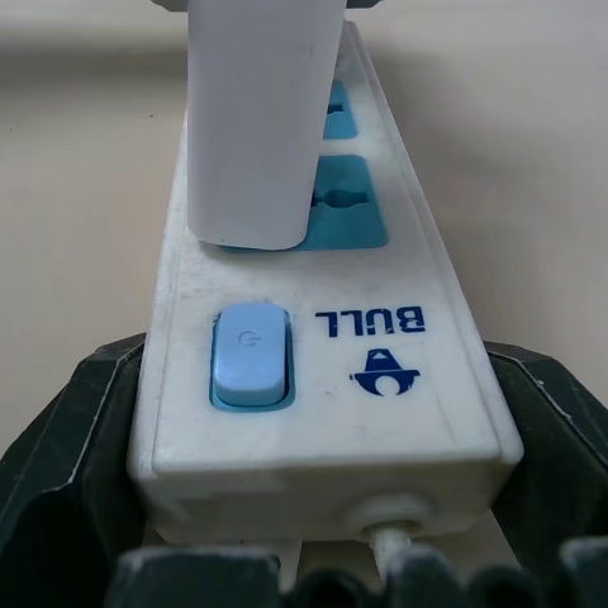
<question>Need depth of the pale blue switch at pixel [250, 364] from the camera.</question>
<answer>73 millimetres.</answer>
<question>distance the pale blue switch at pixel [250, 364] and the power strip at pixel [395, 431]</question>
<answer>22 millimetres.</answer>
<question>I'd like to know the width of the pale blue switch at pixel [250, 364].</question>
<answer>11 millimetres.</answer>
